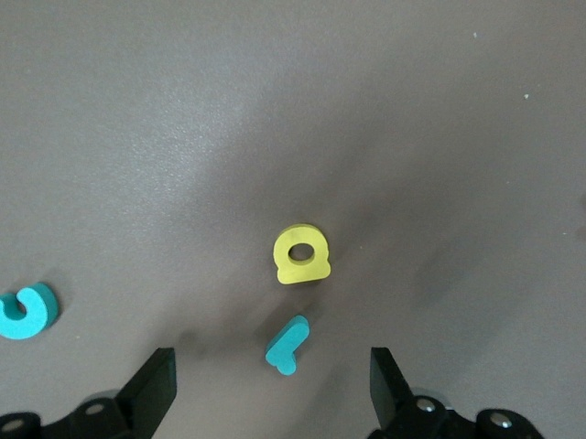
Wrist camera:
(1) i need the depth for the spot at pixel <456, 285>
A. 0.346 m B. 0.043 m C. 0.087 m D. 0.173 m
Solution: D
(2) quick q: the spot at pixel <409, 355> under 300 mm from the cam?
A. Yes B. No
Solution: A
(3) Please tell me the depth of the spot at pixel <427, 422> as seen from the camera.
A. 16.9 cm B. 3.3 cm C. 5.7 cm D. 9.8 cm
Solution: D
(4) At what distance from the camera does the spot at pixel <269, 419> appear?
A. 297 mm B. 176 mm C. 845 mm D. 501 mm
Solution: B
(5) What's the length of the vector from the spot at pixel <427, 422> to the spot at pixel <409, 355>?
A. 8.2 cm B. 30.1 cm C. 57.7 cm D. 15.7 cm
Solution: A
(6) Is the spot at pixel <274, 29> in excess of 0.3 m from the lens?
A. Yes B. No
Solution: B
